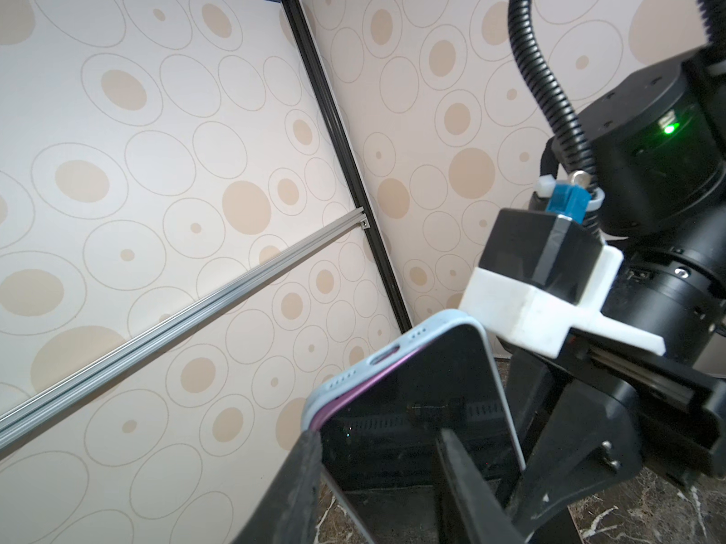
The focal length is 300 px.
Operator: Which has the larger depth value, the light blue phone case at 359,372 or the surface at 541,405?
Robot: the surface at 541,405
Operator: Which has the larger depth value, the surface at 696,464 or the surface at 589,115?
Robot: the surface at 589,115
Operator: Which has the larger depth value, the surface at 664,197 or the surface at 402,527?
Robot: the surface at 664,197
